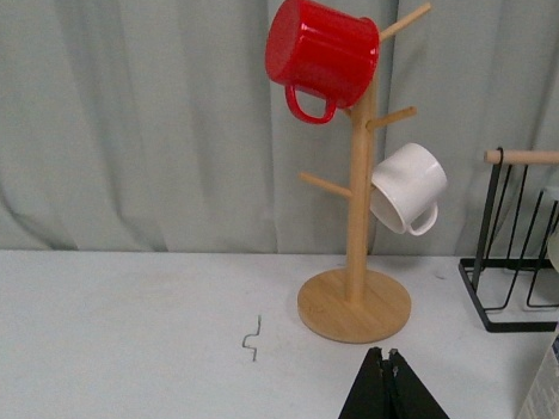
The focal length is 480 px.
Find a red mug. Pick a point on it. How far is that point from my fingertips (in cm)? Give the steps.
Where the fingertips would meet: at (373, 352), depth ≈ 10.2 cm
Red mug: at (321, 53), depth ≈ 36.1 cm
Ahead = object depth - fingertip depth = 36.1 - 10.2 = 25.9 cm
Right of the fingertips ≈ -1.6 cm
Down from the fingertips ≈ -17.3 cm
Distance = sqrt(ahead^2 + right^2 + down^2) = sqrt(25.9^2 + (-1.6)^2 + (-17.3)^2) = 31.2 cm
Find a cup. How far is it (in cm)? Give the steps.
Location: (409, 182)
Edge pixels: (393, 230), (419, 146)
Span in the image = sqrt((419 - 393)^2 + (230 - 146)^2) = 88 px
True span ≈ 9.0 cm
Depth = focal length * true span / span in the image = 480 * 9.0 / 88 = 49.1 cm
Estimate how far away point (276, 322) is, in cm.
52.3
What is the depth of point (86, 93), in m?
0.496
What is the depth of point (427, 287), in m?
0.584
